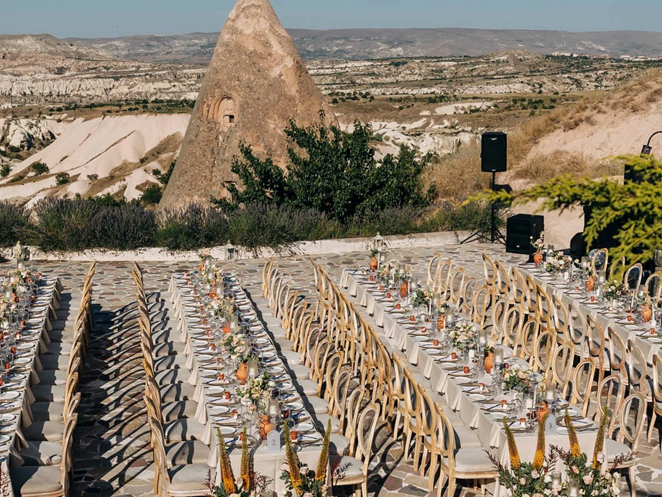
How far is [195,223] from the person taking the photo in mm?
18065

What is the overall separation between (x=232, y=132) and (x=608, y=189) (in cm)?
1861

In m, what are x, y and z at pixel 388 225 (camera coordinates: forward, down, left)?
(19.18, -0.50, -1.27)

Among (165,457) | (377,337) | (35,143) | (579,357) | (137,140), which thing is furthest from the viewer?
(35,143)

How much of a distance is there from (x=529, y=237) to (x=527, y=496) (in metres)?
10.2

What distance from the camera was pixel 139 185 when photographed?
3817 centimetres

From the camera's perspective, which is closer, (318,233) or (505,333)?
(505,333)

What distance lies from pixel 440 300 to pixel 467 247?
25.2 feet

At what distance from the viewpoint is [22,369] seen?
8.48m

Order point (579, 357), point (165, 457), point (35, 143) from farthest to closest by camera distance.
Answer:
1. point (35, 143)
2. point (579, 357)
3. point (165, 457)

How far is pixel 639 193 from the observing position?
13.4ft

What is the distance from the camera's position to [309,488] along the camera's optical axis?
650 cm

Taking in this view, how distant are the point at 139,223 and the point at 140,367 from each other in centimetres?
770

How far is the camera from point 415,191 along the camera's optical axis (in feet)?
68.4

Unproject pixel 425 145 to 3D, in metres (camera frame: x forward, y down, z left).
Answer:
(43.17, -5.05, -4.65)

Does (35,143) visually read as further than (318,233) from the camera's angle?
Yes

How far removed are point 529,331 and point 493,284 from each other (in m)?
0.79

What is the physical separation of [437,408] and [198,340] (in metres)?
3.17

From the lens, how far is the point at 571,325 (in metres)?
10.8

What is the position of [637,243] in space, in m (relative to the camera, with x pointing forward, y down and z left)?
(3.98, -0.02, -1.39)

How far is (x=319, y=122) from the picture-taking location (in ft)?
73.4

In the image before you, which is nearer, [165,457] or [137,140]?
[165,457]

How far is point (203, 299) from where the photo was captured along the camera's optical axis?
35.7 ft
